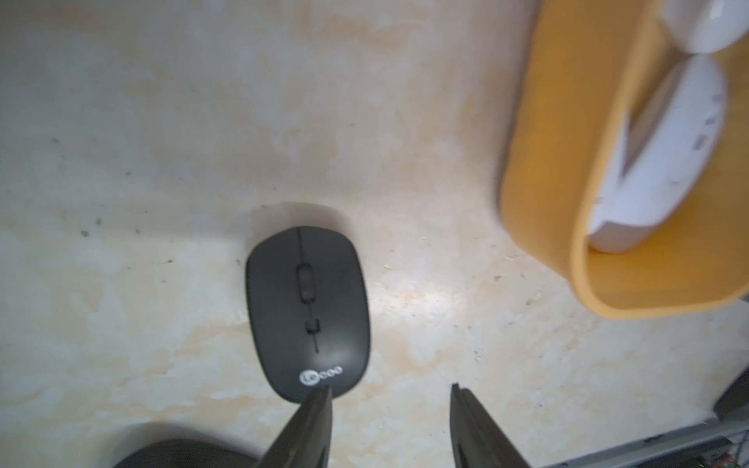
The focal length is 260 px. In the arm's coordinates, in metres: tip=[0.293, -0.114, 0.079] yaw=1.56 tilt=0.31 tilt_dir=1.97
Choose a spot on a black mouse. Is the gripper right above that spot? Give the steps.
Black mouse: pixel (308, 307)
Going straight down, the gripper lands at: (359, 321)
Gap right in the picture ~ -0.024 m
Gap up in the picture ~ 0.011 m
Picture right, in the arm's axes = (cos(yaw), sin(yaw)) = (cos(1.56), sin(1.56)) = (0.011, 1.000)
Picture up, in the arm's axes = (-sin(yaw), cos(yaw)) = (-1.000, 0.011)
Move = gap right * picture right + gap up * picture up = -0.024 * (0.011, 1.000) + 0.011 * (-1.000, 0.011) = (-0.011, -0.024) m
Target = tip + move = (0.293, -0.114) + (-0.011, -0.024) = (0.282, -0.138) m
Length of the move = sqrt((-0.011)**2 + (-0.024)**2) = 0.026 m
Lined up (within 0.02 m)? 0.026 >= 0.02, so no
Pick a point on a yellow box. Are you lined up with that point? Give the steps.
Yellow box: pixel (604, 54)
Going straight down, the gripper lands at: (359, 321)
Gap right in the picture ~ 0.080 m
Gap up in the picture ~ 0.107 m
Picture right, in the arm's axes = (cos(yaw), sin(yaw)) = (cos(1.56), sin(1.56)) = (0.011, 1.000)
Picture up, in the arm's axes = (-sin(yaw), cos(yaw)) = (-1.000, 0.011)
Move = gap right * picture right + gap up * picture up = 0.080 * (0.011, 1.000) + 0.107 * (-1.000, 0.011) = (-0.106, 0.081) m
Target = tip + move = (0.293, -0.114) + (-0.106, 0.081) = (0.187, -0.033) m
Length of the move = sqrt((-0.106)**2 + 0.081**2) = 0.133 m
Lined up (within 0.02 m)? 0.133 >= 0.02, so no
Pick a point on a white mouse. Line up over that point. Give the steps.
White mouse: pixel (677, 127)
Going straight down, the gripper lands at: (359, 321)
Gap right in the picture ~ 0.174 m
Gap up in the picture ~ 0.088 m
Picture right, in the arm's axes = (cos(yaw), sin(yaw)) = (cos(1.56), sin(1.56)) = (0.011, 1.000)
Picture up, in the arm's axes = (-sin(yaw), cos(yaw)) = (-1.000, 0.011)
Move = gap right * picture right + gap up * picture up = 0.174 * (0.011, 1.000) + 0.088 * (-1.000, 0.011) = (-0.086, 0.175) m
Target = tip + move = (0.293, -0.114) + (-0.086, 0.175) = (0.207, 0.061) m
Length of the move = sqrt((-0.086)**2 + 0.175**2) = 0.195 m
Lined up already (within 0.02 m)? 0.195 >= 0.02, so no
